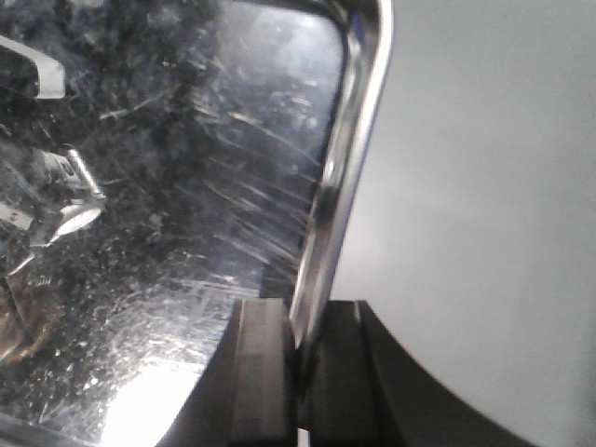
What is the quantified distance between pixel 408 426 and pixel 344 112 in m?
0.107

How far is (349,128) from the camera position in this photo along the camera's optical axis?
0.501ft

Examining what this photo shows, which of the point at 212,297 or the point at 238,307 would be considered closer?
the point at 238,307

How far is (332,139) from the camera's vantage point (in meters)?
0.153

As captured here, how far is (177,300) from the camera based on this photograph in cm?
16.2

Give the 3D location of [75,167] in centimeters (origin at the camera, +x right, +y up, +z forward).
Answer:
(-7.7, 1.4, 16.2)

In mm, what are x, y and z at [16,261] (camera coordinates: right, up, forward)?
(-99, -19, 164)

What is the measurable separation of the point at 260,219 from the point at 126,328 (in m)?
0.062

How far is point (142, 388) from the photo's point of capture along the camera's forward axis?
166mm

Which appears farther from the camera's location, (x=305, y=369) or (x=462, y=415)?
(x=305, y=369)

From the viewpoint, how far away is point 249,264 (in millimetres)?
159

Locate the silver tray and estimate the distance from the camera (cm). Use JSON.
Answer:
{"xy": [168, 187], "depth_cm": 16.0}

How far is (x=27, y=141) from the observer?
0.528 feet

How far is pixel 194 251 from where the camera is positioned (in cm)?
16.1

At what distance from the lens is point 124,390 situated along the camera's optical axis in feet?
0.545

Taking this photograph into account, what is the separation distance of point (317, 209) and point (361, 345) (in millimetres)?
67

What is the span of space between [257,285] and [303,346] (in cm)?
5.8

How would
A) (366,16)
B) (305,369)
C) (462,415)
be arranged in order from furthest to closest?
(366,16), (305,369), (462,415)
